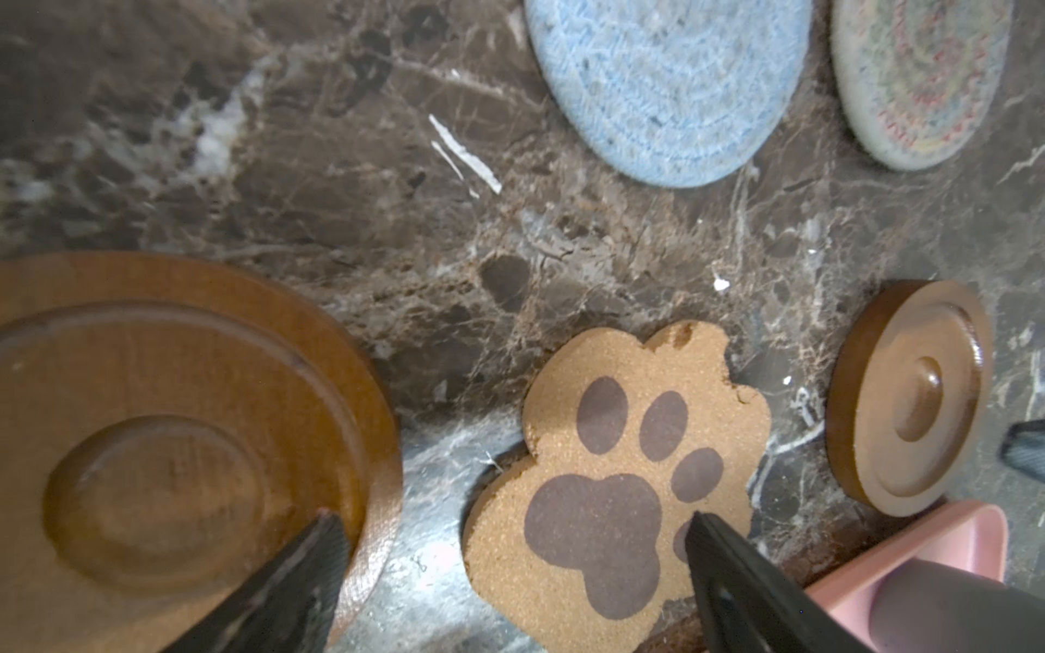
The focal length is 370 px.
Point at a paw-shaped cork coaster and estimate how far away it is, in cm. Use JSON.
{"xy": [644, 433], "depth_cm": 12.9}
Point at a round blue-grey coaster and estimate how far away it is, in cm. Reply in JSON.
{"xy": [672, 78], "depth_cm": 11.7}
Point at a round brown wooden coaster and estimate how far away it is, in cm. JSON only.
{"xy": [909, 393], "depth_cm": 17.9}
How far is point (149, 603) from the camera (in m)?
0.09
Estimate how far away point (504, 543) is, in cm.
11.8
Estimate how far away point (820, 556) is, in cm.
18.4
